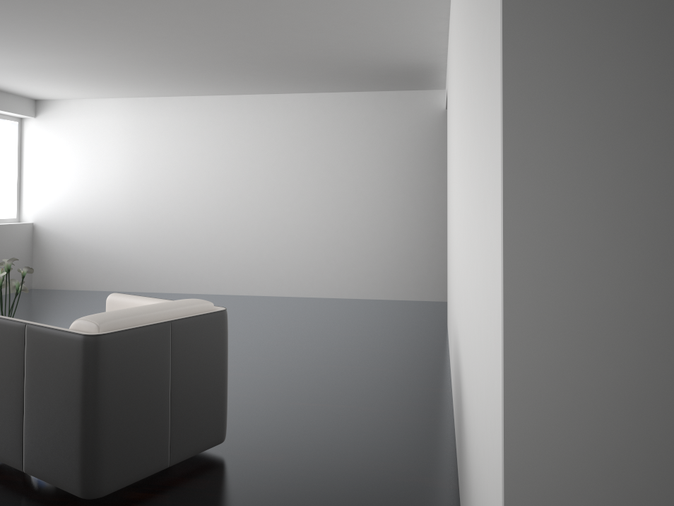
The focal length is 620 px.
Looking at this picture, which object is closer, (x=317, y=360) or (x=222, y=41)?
(x=317, y=360)

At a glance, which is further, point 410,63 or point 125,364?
point 410,63

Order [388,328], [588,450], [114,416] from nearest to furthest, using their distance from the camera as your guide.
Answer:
[588,450], [114,416], [388,328]

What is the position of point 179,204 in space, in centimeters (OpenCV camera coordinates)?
(-200, -61, 786)

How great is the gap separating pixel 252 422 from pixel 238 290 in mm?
4515

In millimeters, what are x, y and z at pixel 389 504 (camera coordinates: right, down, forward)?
(202, 960, 2512)

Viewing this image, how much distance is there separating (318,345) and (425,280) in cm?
262

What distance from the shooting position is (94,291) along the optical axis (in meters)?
8.08

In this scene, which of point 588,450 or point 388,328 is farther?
point 388,328

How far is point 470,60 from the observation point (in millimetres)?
1584

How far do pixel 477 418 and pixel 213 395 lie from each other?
178 centimetres

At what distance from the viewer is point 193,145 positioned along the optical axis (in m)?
7.77

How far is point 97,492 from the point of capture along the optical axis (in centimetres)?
243

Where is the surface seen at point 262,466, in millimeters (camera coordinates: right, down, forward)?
(-327, 930, 2846)

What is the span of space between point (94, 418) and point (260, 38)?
3477 mm

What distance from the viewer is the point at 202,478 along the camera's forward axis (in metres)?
2.72

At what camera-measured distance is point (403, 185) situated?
7387mm

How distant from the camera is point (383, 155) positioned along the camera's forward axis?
7.39 metres

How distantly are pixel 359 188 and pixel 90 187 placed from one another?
3.53 metres

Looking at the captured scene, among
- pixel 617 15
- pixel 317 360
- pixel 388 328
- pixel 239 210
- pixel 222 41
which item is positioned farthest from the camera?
pixel 239 210

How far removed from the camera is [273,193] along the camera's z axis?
7651 mm

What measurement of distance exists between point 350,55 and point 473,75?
4317mm

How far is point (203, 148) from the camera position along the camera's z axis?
775 centimetres
